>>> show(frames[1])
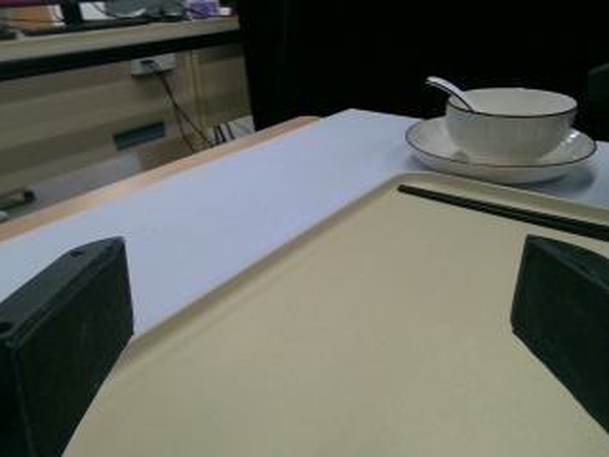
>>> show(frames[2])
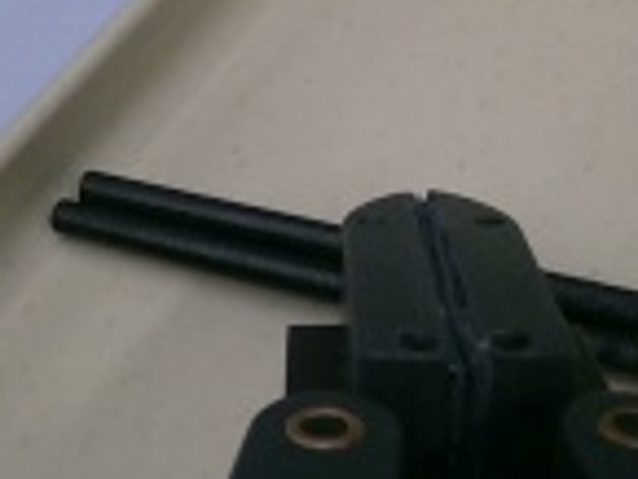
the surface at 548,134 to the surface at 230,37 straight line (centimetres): 4.5
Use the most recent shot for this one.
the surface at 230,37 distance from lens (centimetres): 13.1
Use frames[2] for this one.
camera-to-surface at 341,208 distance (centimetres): 12.1
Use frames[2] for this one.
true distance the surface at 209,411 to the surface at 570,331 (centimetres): 5.0
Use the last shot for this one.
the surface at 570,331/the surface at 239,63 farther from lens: surface at 239,63
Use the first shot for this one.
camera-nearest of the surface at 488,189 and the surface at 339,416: surface at 339,416
